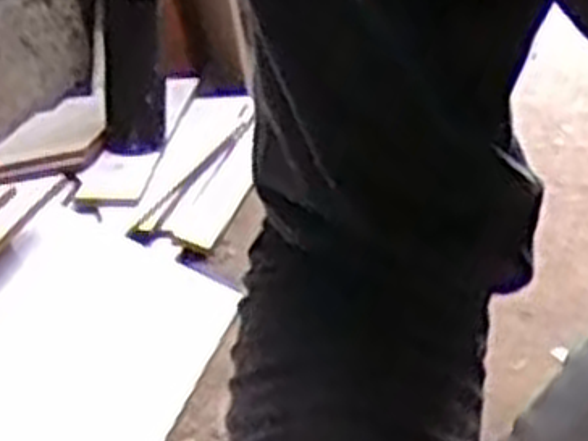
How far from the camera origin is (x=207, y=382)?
106.1 centimetres

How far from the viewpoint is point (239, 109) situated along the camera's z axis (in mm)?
1754

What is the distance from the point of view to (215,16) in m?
1.90

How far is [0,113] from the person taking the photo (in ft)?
5.32

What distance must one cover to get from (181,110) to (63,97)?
0.763ft

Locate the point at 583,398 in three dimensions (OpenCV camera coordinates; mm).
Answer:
(75, 46, 335)

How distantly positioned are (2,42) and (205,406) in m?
0.75

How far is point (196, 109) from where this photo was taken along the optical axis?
1.70 metres

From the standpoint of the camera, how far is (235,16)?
185.0 centimetres

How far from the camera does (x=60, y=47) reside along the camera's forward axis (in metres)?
1.82

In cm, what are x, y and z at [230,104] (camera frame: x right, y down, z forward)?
(-8.9, -16.2, 174.7)

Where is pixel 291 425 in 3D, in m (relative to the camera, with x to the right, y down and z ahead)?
(-0.001, 0.066, 0.404)

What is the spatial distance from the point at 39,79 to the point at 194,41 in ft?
1.20

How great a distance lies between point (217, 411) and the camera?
102.7 centimetres

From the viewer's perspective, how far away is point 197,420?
1016 millimetres
